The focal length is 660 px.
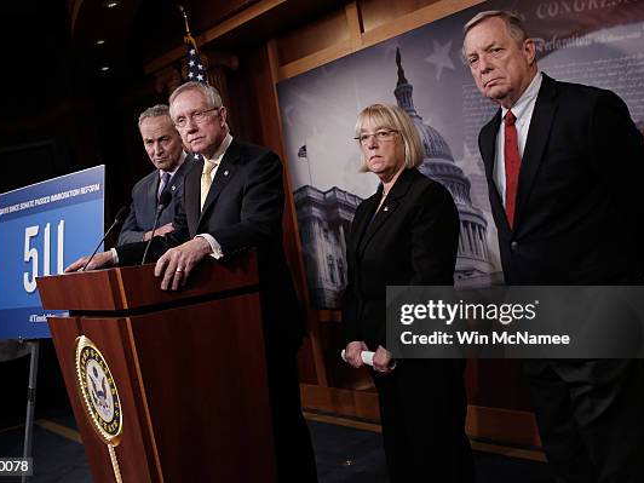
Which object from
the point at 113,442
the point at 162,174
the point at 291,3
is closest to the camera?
the point at 113,442

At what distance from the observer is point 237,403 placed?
172cm

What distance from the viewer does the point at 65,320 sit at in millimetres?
1824

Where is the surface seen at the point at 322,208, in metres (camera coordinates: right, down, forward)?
(0.00, -0.20, 4.10)

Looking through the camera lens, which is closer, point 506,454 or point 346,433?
point 506,454

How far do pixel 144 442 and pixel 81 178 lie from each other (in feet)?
4.80

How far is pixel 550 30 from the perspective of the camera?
9.22ft

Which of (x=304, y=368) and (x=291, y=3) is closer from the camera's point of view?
(x=291, y=3)

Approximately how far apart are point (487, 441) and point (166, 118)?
86.0 inches

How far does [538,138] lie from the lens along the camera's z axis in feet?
5.57

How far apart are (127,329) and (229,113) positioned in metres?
3.24

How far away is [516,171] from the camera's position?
1774 mm

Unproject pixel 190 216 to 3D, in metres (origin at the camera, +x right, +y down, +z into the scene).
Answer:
(-0.43, -0.08, 2.16)

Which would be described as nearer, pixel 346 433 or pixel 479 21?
pixel 479 21

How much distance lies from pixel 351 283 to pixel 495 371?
1.35 metres

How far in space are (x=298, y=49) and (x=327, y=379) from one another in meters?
2.11

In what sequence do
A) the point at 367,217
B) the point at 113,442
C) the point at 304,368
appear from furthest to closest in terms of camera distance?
the point at 304,368 → the point at 367,217 → the point at 113,442

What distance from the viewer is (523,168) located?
1.72 m

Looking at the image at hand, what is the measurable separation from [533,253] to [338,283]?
7.81 feet

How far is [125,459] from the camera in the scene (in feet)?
5.46

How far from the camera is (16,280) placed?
118 inches

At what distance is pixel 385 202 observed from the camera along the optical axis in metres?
2.24

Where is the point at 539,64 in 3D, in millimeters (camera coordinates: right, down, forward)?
(935, -761, 2859)
